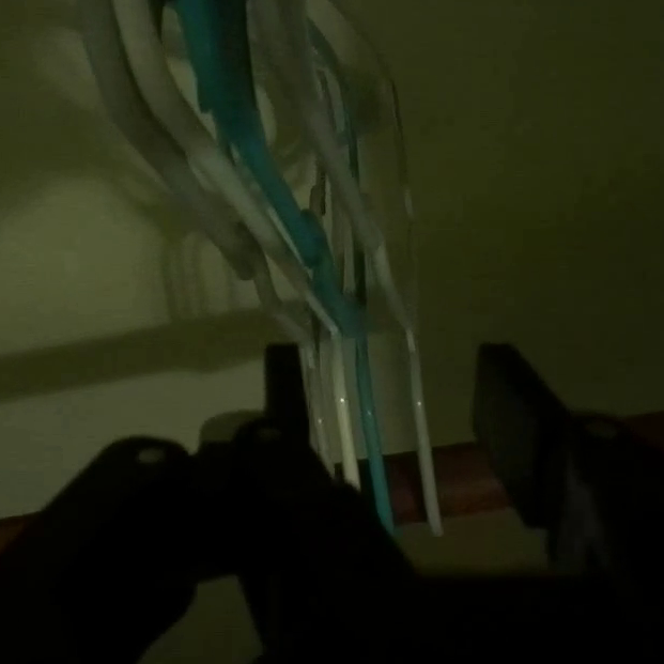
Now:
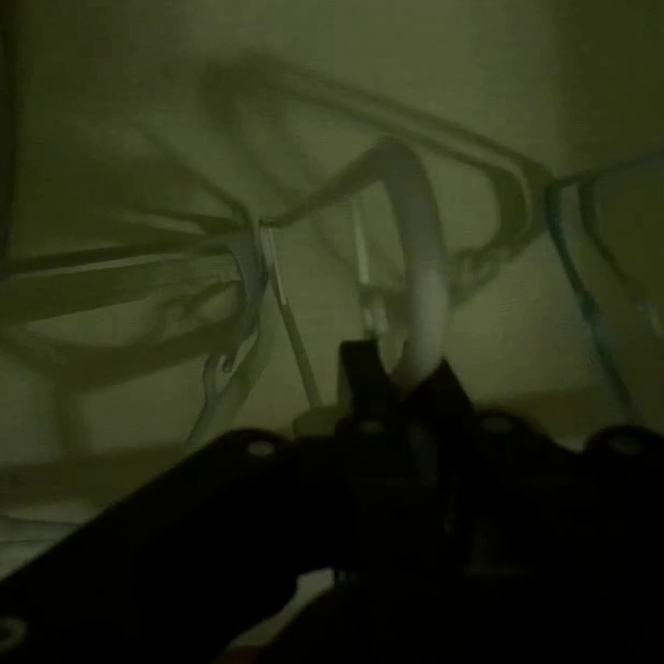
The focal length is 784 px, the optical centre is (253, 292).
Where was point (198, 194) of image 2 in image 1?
[3, 110]
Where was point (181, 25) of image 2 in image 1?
out of view
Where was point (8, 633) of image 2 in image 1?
on the gripper
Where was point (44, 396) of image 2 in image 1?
out of view
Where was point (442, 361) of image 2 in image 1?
on the gripper
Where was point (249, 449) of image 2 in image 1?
on the gripper
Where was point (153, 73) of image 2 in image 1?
out of view
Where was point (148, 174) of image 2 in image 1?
out of view
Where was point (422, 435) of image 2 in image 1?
on the gripper
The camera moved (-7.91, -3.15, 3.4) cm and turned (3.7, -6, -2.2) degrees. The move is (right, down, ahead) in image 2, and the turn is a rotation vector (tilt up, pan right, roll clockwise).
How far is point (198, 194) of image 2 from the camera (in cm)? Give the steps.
Match in image 1: (3, 110)
Lens distortion: small
With the camera's turn undone = (3, 110) rotated by (-3.7, 6, 2.2) degrees = (99, 159)
Parallax in x = 99 - 198 = -99 px
Pixels from centre = 99 - 253 = -154 px
Depth = (focal length × move right - pixels from centre × move ahead) / parallax = (784 × (-7.91) - (-154) × 3.4) / (-99) = (-6201.44 - (-523.6)) / (-99) = -5677.84 / (-99) = 57.4 cm
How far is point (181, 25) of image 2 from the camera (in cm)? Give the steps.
Match in image 1: out of view, so can't triangulate
Depth by eye ≈ 55.8 cm
